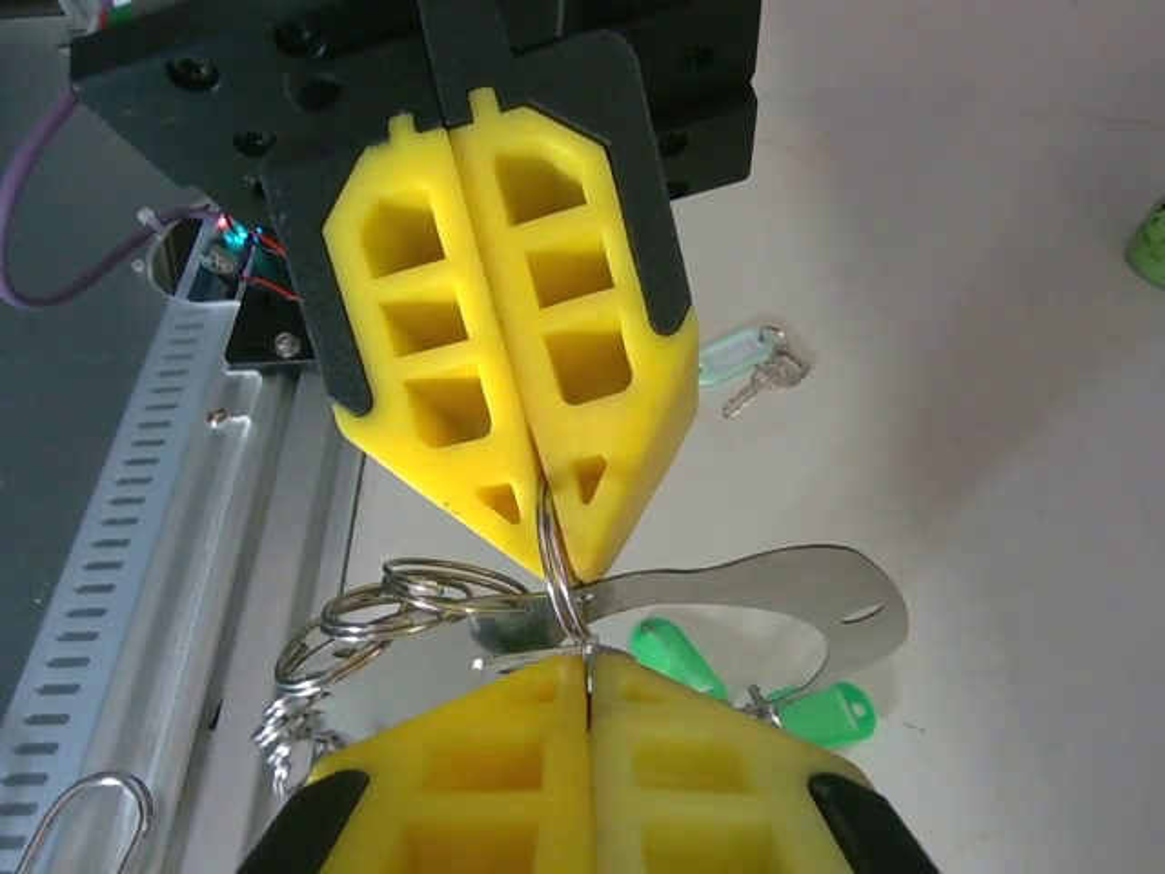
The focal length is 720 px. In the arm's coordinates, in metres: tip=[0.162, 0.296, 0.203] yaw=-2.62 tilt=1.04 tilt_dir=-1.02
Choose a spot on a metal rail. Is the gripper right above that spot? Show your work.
Metal rail: pixel (164, 456)
Spot straight below the gripper: (603, 821)
Gap right in the picture ≈ -0.215 m
Gap up in the picture ≈ 0.157 m
Picture right, in the arm's axes = (cos(yaw), sin(yaw)) = (cos(-2.62), sin(-2.62)) = (-0.867, -0.498)
Picture up, in the arm's axes = (-sin(yaw), cos(yaw)) = (0.498, -0.867)
Move = gap right × picture right + gap up × picture up = -0.215 × (-0.867, -0.498) + 0.157 × (0.498, -0.867) = (0.265, -0.029) m
Target = tip + move = (0.162, 0.296) + (0.265, -0.029) = (0.427, 0.267) m
Distance to move = √(0.265² + (-0.029)²) = 0.267 m
Lined up (within 0.02 m)? 0.267 ≥ 0.02, so no
